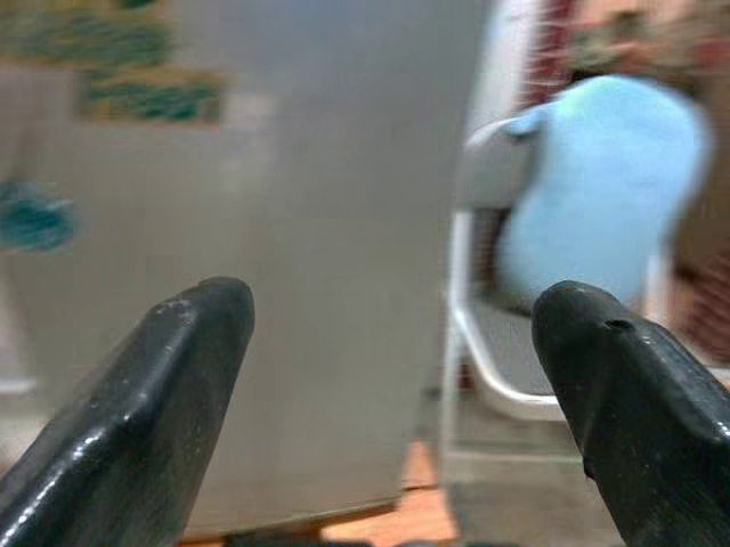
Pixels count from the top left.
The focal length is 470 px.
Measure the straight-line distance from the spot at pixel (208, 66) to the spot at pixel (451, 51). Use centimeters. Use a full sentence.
The Euclidean distance from the spot at pixel (208, 66) to the spot at pixel (451, 51) measures 20.0 cm.

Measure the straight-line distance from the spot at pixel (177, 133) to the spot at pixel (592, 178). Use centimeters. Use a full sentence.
The Euclidean distance from the spot at pixel (177, 133) to the spot at pixel (592, 178) measures 73.2 cm.

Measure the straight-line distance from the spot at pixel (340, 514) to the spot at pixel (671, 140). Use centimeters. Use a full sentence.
The Euclidean distance from the spot at pixel (340, 514) to the spot at pixel (671, 140) measures 85.7 cm.

